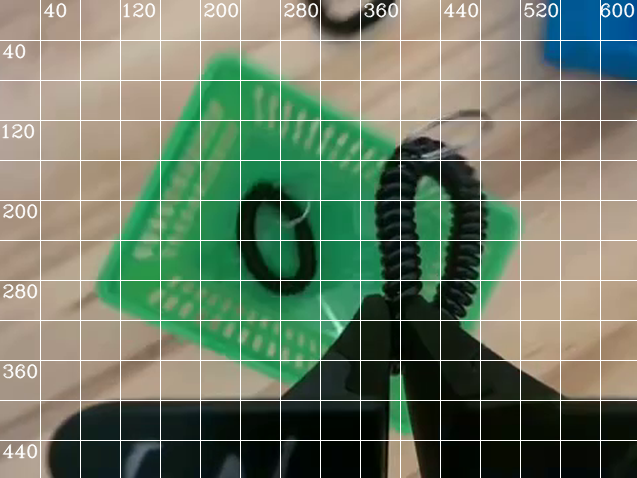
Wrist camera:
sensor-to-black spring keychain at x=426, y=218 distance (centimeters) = 23.9
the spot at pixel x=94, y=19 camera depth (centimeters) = 21.9
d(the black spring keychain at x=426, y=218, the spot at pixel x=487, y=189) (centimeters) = 4.1
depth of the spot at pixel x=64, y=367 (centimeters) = 22.6
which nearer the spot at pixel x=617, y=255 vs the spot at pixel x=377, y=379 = spot at pixel x=377, y=379
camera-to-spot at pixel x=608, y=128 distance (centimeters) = 24.7
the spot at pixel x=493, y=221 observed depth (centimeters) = 18.9
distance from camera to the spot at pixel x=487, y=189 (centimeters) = 24.1
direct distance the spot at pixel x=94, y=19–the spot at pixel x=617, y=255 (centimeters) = 32.0
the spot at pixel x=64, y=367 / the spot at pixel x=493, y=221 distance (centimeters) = 22.2
